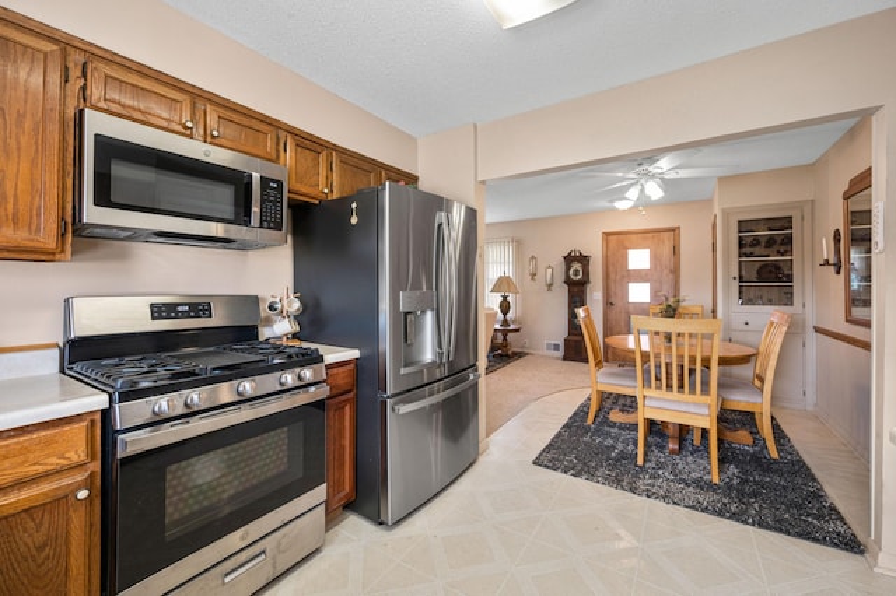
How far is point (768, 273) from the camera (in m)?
3.843
